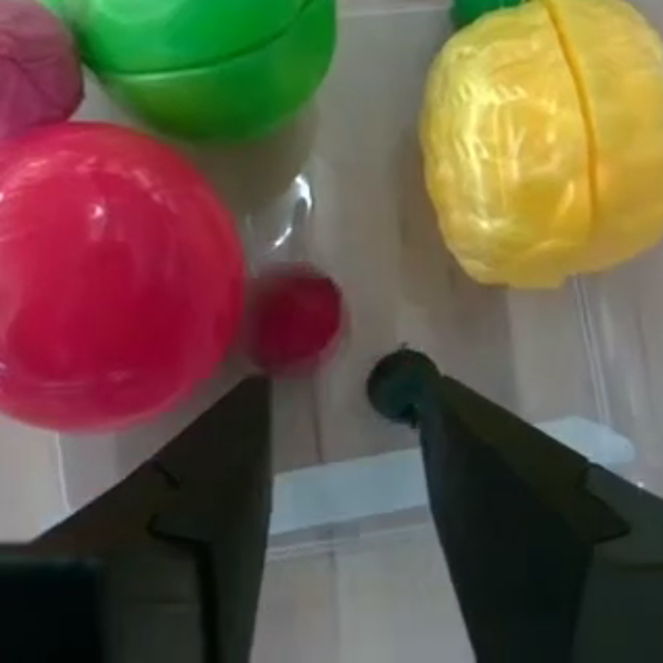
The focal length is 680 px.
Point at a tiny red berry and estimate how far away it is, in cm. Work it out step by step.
Position in the image: (293, 318)
Opposite edges: (288, 372), (300, 262)
Apparent size = √((300 − 288)² + (372 − 262)²) = 111 px
Real size ≈ 2.5 cm
Depth = focal length × real size / apparent size = 680 × 2.5 / 111 = 15.3 cm
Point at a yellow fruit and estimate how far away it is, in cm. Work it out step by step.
Position in the image: (555, 134)
Opposite edges: (473, 276), (635, 10)
Apparent size = √((635 − 473)² + (276 − 10)²) = 311 px
Real size ≈ 5.7 cm
Depth = focal length × real size / apparent size = 680 × 5.7 / 311 = 12.5 cm
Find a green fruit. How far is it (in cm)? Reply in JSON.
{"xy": [206, 15], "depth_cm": 11.2}
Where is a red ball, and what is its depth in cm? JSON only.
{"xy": [80, 272], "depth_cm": 10.3}
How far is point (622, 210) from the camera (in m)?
0.12
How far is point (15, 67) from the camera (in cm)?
11.3
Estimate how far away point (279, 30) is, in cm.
11.7
